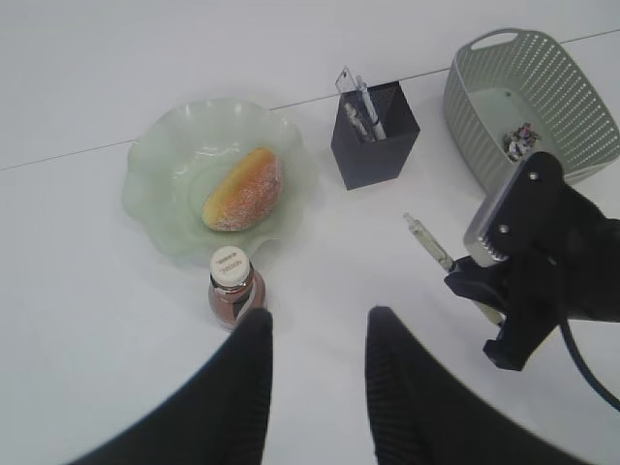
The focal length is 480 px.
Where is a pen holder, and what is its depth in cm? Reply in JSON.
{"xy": [373, 162], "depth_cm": 55.8}
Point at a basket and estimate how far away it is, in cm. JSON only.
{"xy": [517, 81], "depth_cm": 67.8}
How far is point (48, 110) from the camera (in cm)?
63.6
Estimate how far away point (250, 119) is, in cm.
60.3
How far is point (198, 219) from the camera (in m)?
0.579
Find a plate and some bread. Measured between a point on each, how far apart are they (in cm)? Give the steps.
Plate: at (188, 150), depth ≈ 60.5 cm
Bread: at (246, 196), depth ≈ 53.5 cm
Offset across the image ≈ 10.3 cm
Depth offset = 60.5 - 53.5 = 7.0 cm
Total distance = sqrt(offset across the image^2 + depth offset^2) = sqrt(10.3^2 + 7.0^2) = 12.5 cm
